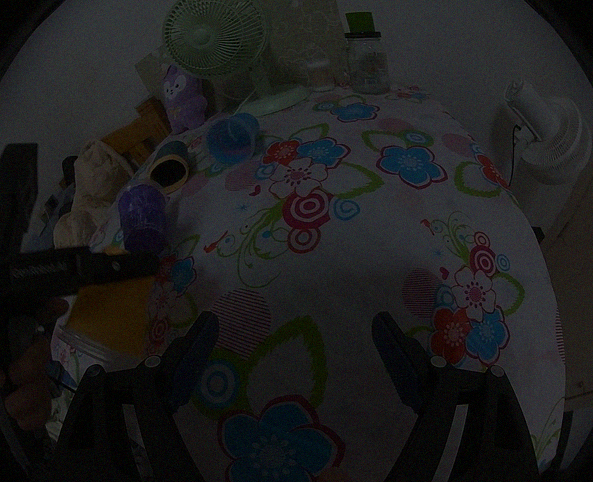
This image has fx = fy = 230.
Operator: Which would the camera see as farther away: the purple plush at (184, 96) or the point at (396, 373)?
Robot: purple plush at (184, 96)
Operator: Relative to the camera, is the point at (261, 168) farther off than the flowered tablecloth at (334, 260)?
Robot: yes
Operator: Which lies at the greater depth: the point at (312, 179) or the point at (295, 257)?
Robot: point at (312, 179)
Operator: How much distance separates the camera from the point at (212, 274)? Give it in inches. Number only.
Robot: 7.9
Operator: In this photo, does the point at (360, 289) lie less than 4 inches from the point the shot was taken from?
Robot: no
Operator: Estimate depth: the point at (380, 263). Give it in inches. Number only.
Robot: 6.4
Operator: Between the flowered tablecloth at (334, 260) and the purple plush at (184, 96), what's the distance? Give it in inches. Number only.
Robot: 22.7
